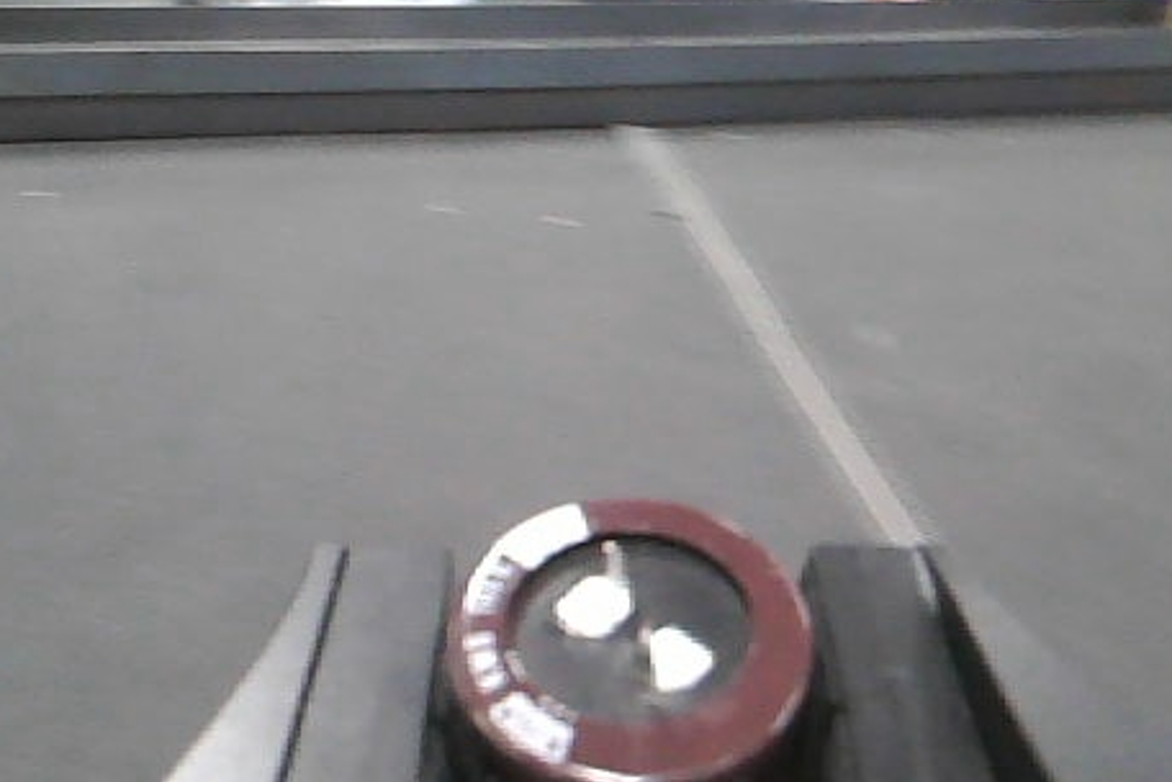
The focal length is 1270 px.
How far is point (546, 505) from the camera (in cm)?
65.9
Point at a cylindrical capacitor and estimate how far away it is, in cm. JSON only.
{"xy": [625, 636], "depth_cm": 10.4}
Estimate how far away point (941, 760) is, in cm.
9.1
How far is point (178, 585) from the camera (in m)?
0.594
